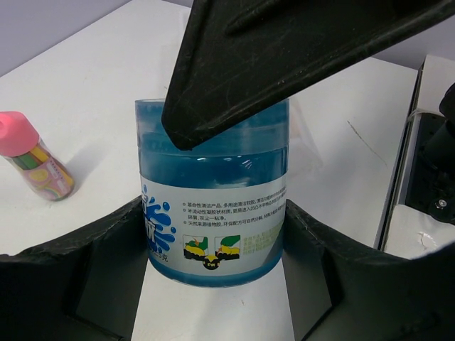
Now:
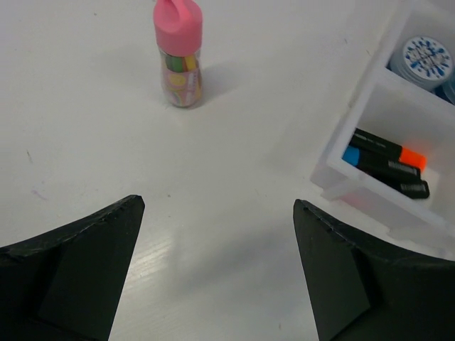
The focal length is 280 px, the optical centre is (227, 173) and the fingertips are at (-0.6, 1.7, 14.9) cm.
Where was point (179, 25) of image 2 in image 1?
[5, 130]
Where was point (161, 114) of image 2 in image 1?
[47, 214]
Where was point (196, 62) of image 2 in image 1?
[46, 152]
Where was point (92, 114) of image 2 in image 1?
out of view
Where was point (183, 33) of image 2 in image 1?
[13, 133]
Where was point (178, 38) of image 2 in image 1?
[12, 139]
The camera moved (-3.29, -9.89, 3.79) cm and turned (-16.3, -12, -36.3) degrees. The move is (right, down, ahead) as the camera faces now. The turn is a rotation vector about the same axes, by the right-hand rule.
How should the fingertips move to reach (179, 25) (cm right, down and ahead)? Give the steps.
Match in image 1: (5, 130)
Lens distortion: small
Without the rotation = (5, 130) rotated by (16.3, 12, 36.3) degrees = (152, -56)
Parallax in y = -56 - 25 = -81 px
Pixels from centre = -56 - 173 = -229 px
Depth = (focal length * move down - pixels from centre * move ahead) / parallax = (280 * (-9.89) - (-229) * 3.79) / (-81) = (-2769.2 - (-867.91)) / (-81) = -1901.29 / (-81) = 23.5 cm
Right of the camera = (x - centre x) * depth / focal length = (179 - 227) * 23.5 / 280 = -4.0 cm
Down from the camera = (y - centre y) * depth / focal length = (25 - 173) * 23.5 / 280 = -12.4 cm
Offset = (right, down, depth) - fingertips = (-4.0, -12.4, 23.5) - (-0.6, 1.7, 14.9) = (-3.4, -14.1, 8.6) cm
Would the fingertips close on that exact spot? no
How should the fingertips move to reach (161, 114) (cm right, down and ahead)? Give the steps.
Match in image 1: (47, 214)
Lens distortion: small
Without the rotation = (47, 214) rotated by (16.3, 12, 36.3) degrees = (145, 47)
Parallax in y = 47 - 114 = -67 px
Pixels from centre = 47 - 173 = -126 px
Depth = (focal length * move down - pixels from centre * move ahead) / parallax = (280 * (-9.89) - (-126) * 3.79) / (-67) = (-2769.2 - (-477.54)) / (-67) = -2291.66 / (-67) = 34.2 cm
Right of the camera = (x - centre x) * depth / focal length = (161 - 227) * 34.2 / 280 = -8.1 cm
Down from the camera = (y - centre y) * depth / focal length = (114 - 173) * 34.2 / 280 = -7.2 cm
Offset = (right, down, depth) - fingertips = (-8.1, -7.2, 34.2) - (-0.6, 1.7, 14.9) = (-7.5, -8.9, 19.3) cm
Would the fingertips close on that exact spot? no
